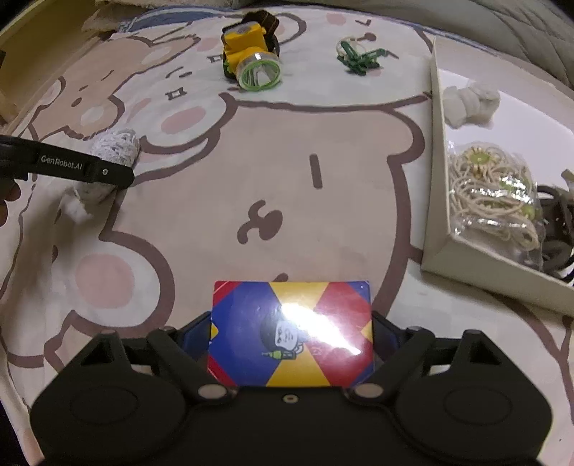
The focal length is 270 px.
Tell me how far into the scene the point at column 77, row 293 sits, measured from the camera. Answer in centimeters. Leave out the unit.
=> 16.2
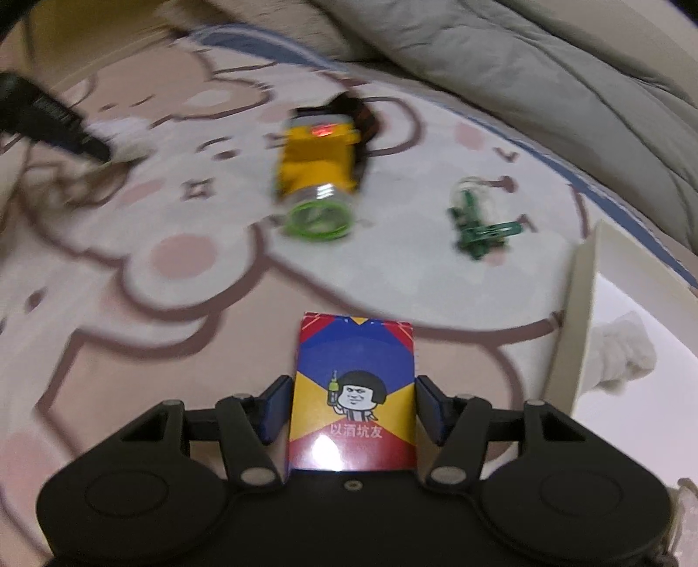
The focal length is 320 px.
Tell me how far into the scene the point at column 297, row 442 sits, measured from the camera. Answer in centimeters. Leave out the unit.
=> 11.3
